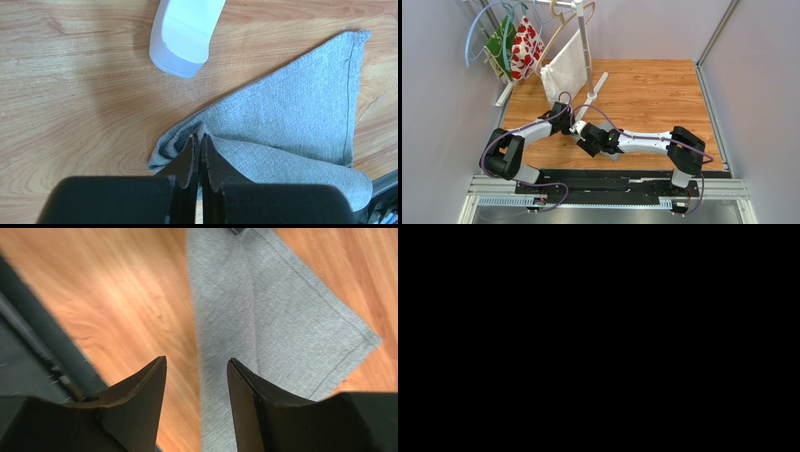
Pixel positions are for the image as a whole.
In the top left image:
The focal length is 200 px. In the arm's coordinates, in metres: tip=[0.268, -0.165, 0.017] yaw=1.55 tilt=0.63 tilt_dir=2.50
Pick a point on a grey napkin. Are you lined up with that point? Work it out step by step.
Grey napkin: at (299, 107)
Spot straight below the gripper: (195, 133)
Gap right in the image ≈ 0.108 m
Gap up in the image ≈ 0.007 m
Image right, in the arm's axes = (cos(yaw), sin(yaw)) = (cos(1.55), sin(1.55)) = (0.021, 1.000)
Image up, in the arm's axes = (-sin(yaw), cos(yaw)) = (-1.000, 0.021)
Move = gap right × image right + gap up × image up = 0.108 × (0.021, 1.000) + 0.007 × (-1.000, 0.021) = (-0.005, 0.108) m
Goal = tip + move = (0.268, -0.165) + (-0.005, 0.108) = (0.263, -0.057) m
Length of the move = √((-0.005)² + 0.108²) = 0.108 m
Lined up (within 0.02 m)? 0.108 ≥ 0.02, so no
